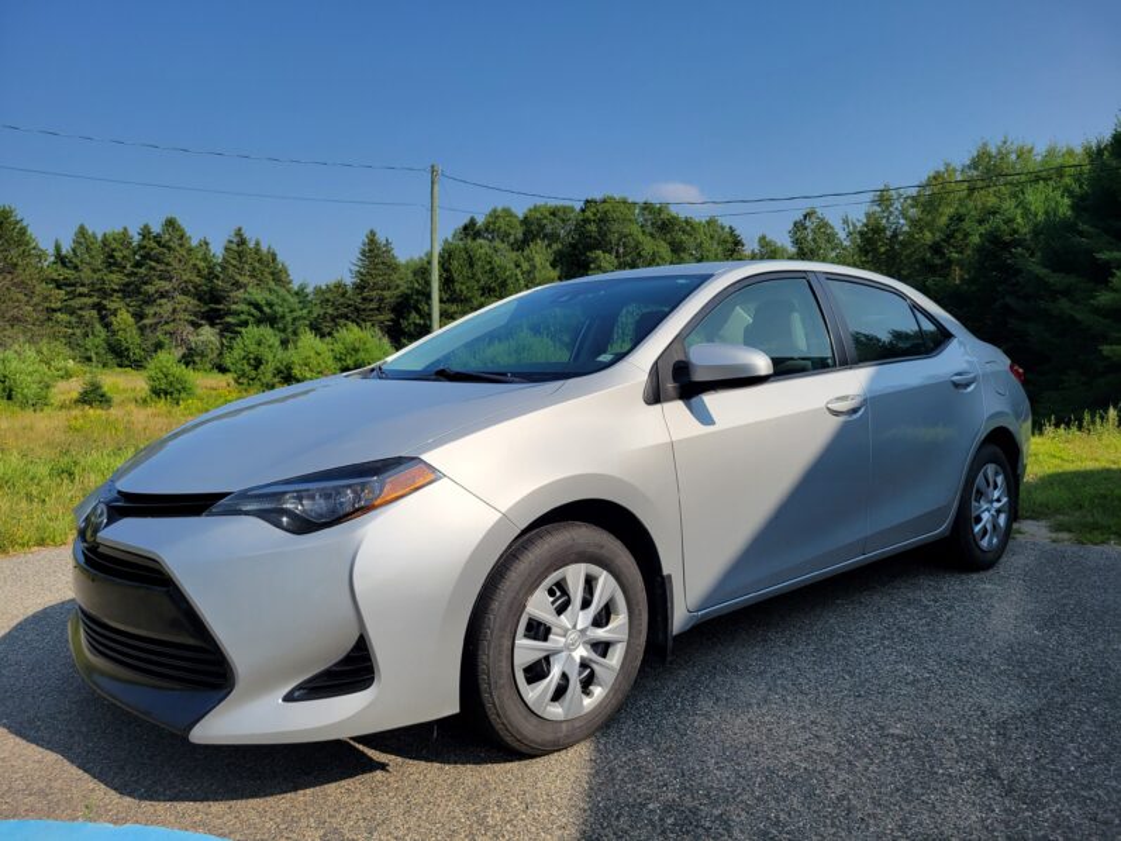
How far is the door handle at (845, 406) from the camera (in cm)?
302.5
